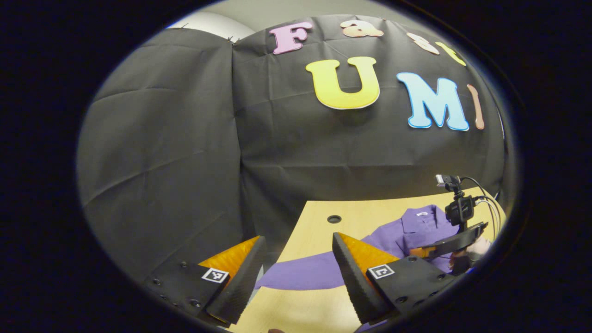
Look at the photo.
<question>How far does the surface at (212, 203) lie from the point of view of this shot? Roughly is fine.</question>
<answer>0.70 meters</answer>
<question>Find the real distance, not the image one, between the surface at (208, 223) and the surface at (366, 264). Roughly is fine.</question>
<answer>0.82 meters</answer>
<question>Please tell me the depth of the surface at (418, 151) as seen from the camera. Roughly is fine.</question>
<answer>0.50 meters</answer>
